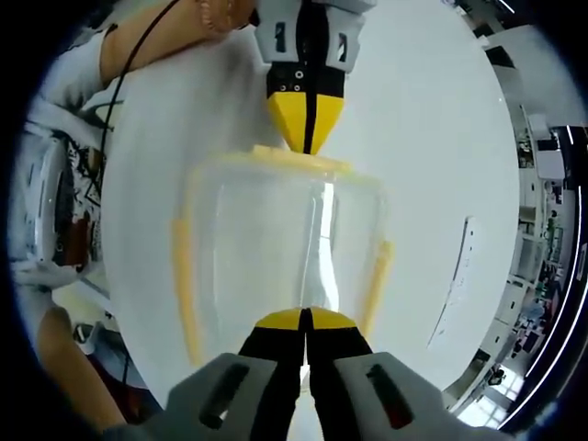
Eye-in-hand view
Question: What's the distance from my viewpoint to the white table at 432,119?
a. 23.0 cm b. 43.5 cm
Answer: a. 23.0 cm

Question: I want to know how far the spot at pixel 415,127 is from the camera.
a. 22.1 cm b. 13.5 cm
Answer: a. 22.1 cm

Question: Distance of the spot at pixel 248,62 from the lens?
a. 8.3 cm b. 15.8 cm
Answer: b. 15.8 cm

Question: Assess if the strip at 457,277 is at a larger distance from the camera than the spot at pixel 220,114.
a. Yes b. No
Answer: a. Yes

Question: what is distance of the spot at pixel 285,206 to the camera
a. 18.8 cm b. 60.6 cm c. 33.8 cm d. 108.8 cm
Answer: a. 18.8 cm

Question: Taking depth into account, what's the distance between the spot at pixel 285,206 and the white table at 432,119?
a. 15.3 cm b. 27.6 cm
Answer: b. 27.6 cm

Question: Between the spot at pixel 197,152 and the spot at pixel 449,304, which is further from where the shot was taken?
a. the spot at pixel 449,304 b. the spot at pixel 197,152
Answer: a. the spot at pixel 449,304

